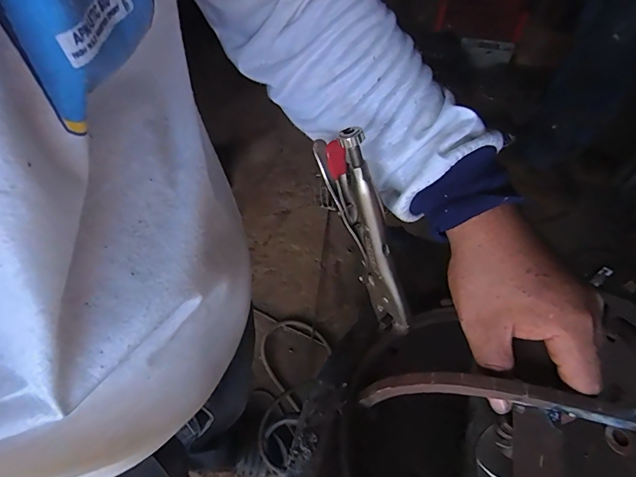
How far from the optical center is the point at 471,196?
26.1cm

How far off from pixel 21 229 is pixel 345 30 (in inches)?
8.73

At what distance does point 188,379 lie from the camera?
0.887 ft

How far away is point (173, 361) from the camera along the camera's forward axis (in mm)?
247

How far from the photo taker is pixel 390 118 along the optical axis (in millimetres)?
277

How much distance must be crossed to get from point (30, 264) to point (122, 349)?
66 millimetres

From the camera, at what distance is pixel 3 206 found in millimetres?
144

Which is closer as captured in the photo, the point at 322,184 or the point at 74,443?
the point at 74,443

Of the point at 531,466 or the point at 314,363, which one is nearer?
the point at 531,466

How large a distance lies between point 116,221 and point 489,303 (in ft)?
0.685

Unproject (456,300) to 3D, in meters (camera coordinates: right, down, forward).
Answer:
(0.089, 0.039, 0.268)

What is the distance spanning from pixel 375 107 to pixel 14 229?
20.9cm

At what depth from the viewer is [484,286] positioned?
249 mm

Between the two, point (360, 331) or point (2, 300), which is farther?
point (360, 331)

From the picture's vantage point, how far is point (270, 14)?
0.925ft

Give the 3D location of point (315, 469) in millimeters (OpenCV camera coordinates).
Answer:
(-1, 174, 322)

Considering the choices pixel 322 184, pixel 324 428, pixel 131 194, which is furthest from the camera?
pixel 322 184

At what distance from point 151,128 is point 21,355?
0.402 ft

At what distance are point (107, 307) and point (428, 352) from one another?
257 millimetres

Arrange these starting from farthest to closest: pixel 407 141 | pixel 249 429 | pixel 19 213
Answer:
1. pixel 249 429
2. pixel 407 141
3. pixel 19 213

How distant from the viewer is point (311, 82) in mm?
292

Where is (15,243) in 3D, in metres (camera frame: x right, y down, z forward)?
(-0.104, 0.002, 0.150)

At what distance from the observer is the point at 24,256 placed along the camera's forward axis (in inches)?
6.03
